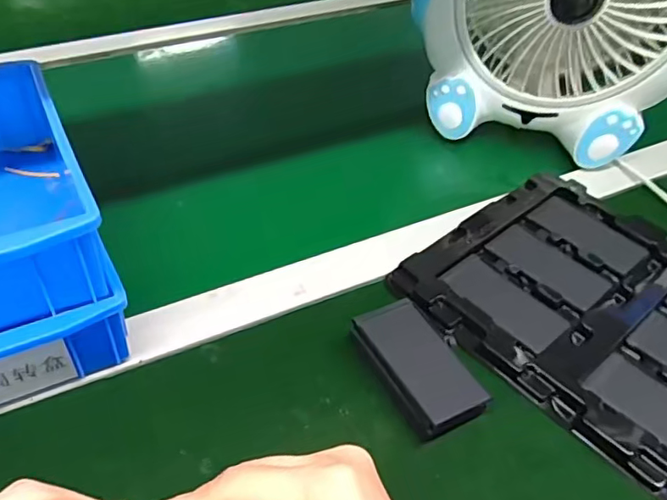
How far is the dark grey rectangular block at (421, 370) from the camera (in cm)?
35.7
